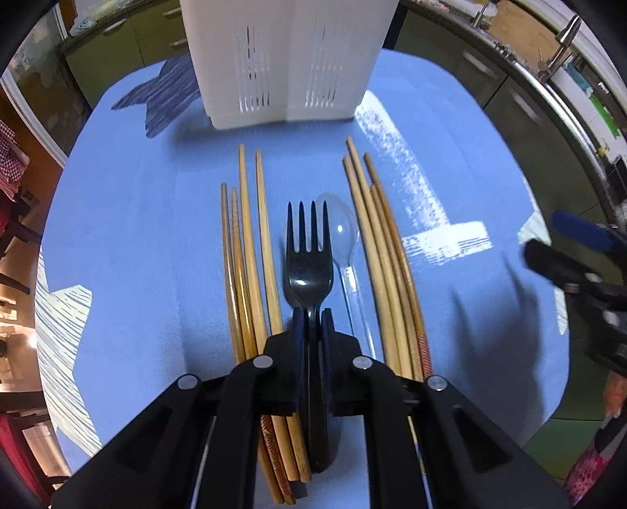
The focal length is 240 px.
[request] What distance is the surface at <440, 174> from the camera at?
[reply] ~192 millimetres
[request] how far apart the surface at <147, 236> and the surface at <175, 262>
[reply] ~34 millimetres
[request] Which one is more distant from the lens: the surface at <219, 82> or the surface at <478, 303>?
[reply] the surface at <478, 303>
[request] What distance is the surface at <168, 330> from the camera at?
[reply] ~129 millimetres
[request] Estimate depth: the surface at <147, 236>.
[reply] ~145 millimetres
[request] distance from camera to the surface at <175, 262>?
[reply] ~143 millimetres
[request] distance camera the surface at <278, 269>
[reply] ~149 millimetres
